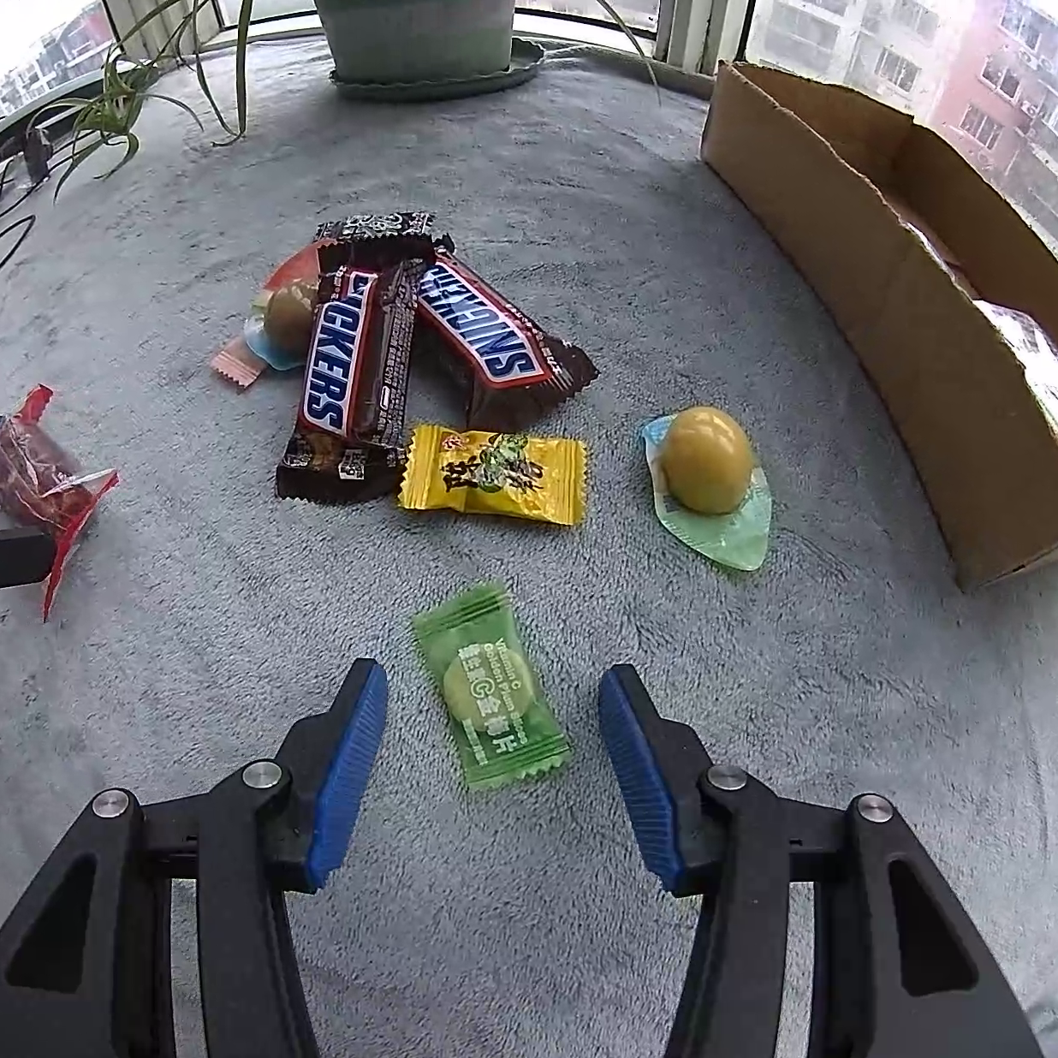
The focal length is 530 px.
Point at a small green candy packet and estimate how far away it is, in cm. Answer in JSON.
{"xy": [506, 732], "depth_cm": 11.7}
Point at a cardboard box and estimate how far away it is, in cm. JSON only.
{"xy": [815, 156], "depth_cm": 12.7}
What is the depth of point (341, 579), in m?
0.134
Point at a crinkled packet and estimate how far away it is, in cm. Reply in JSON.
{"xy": [472, 472], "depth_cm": 13.3}
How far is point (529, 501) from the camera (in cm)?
13.4
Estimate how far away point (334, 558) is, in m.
0.136
